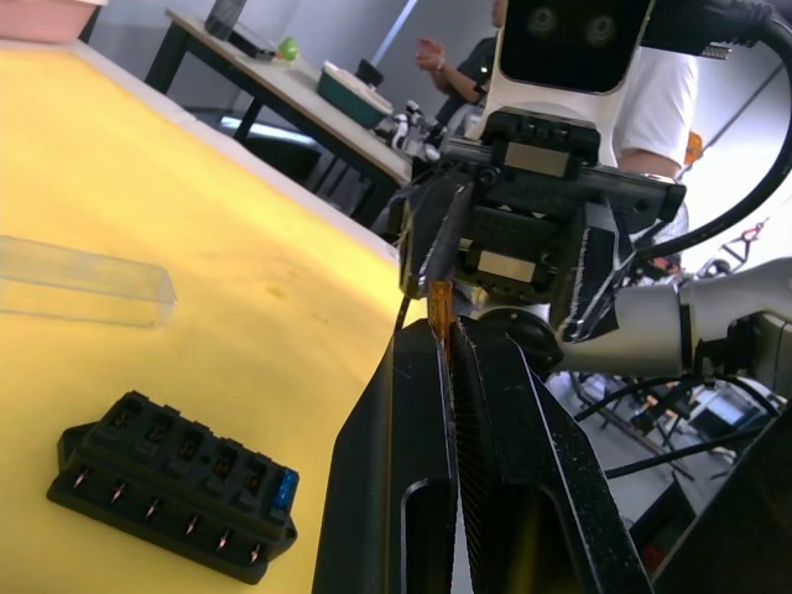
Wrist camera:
Prompt: Which way does the black fuse box at (146, 470) travel if it's shoved inward, toward the photo's middle, left or right?
Response: right

Prompt: Splitting the image down the middle and listing items per half, on which half's list, left or right, does the black fuse box at (146, 470) appear?
Response: left

